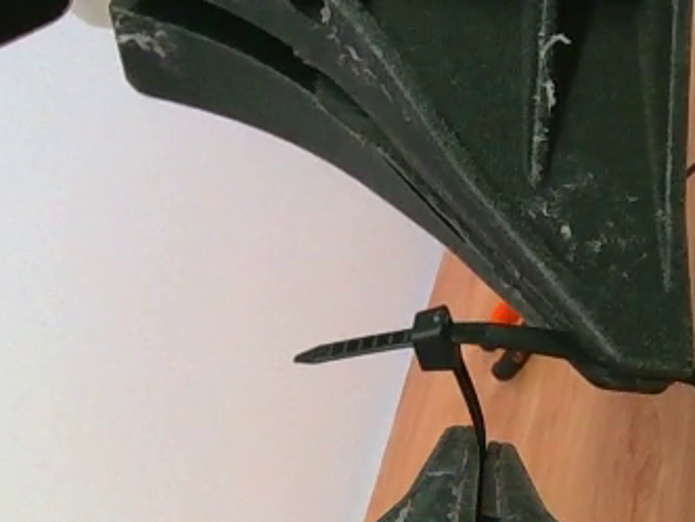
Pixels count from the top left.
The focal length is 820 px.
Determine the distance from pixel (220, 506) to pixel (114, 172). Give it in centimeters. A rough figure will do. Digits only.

30

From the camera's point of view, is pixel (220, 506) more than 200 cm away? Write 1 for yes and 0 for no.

0

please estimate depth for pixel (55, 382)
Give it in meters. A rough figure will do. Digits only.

0.64

